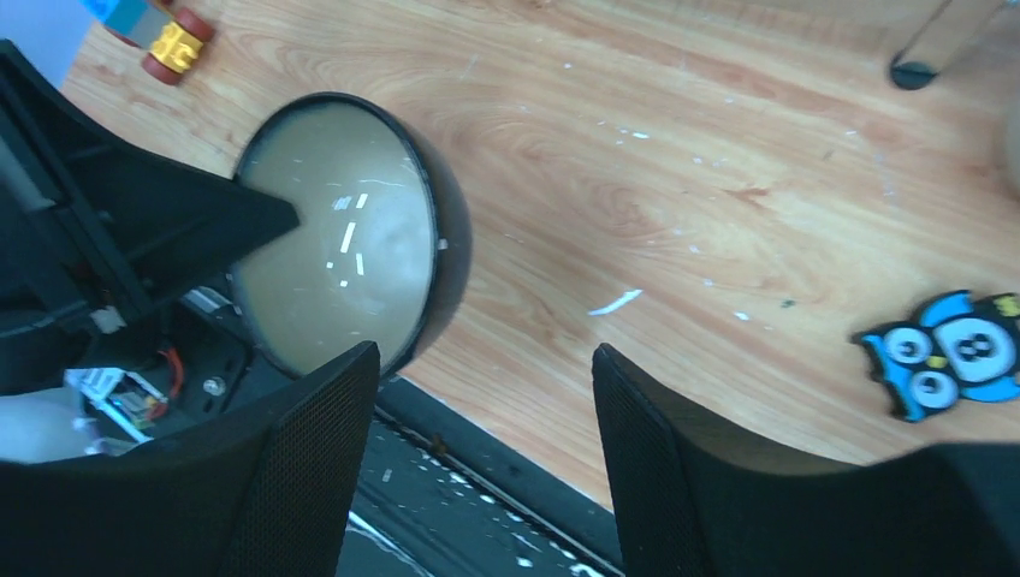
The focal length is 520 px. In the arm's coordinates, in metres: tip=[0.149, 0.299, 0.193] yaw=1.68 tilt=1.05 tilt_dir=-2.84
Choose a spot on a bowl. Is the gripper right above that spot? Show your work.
Bowl: at (342, 241)
Spot straight below the gripper: (588, 358)
Offset right in the image ≈ -0.106 m
Offset up in the image ≈ 0.059 m
Image right, in the arm's axes = (cos(yaw), sin(yaw)) = (cos(1.68), sin(1.68)) = (-0.109, 0.994)
Image up, in the arm's axes = (-sin(yaw), cos(yaw)) = (-0.994, -0.109)
Move = offset right × image right + offset up × image up = -0.106 × (-0.109, 0.994) + 0.059 × (-0.994, -0.109) = (-0.047, -0.112) m
Goal = tip + move = (0.149, 0.299) + (-0.047, -0.112) = (0.102, 0.187) m
Distance to move = √((-0.047)² + (-0.112)²) = 0.121 m
Lined up (within 0.02 m)? 0.121 ≥ 0.02, so no
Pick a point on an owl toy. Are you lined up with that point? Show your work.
Owl toy: at (949, 355)
Spot straight below the gripper: (588, 358)
Offset right in the image ≈ 0.177 m
Offset up in the image ≈ 0.001 m
Image right, in the arm's axes = (cos(yaw), sin(yaw)) = (cos(1.68), sin(1.68)) = (-0.109, 0.994)
Image up, in the arm's axes = (-sin(yaw), cos(yaw)) = (-0.994, -0.109)
Move = offset right × image right + offset up × image up = 0.177 × (-0.109, 0.994) + 0.001 × (-0.994, -0.109) = (-0.020, 0.176) m
Goal = tip + move = (0.149, 0.299) + (-0.020, 0.176) = (0.129, 0.475) m
Distance to move = √((-0.020)² + 0.176²) = 0.177 m
Lined up (within 0.02 m)? 0.177 ≥ 0.02, so no
